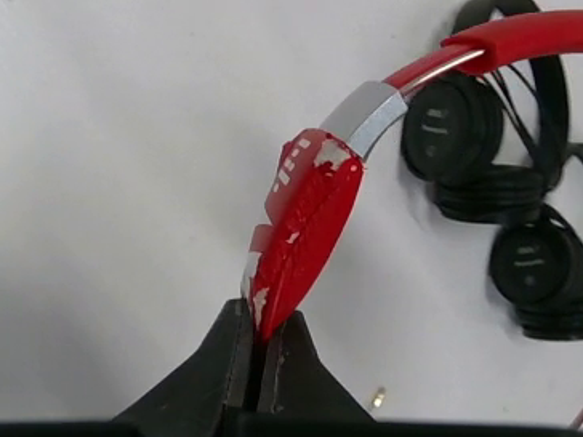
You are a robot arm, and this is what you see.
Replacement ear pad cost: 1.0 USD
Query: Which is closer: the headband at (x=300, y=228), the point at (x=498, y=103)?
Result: The headband at (x=300, y=228)
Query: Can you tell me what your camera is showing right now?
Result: My black gripper is holding a worn red headset with peeling paint above a pale surface, with black headphones lying off to the right.
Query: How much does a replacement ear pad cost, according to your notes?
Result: A replacement ear pad costs 1.0 USD.
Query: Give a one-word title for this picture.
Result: Headphones
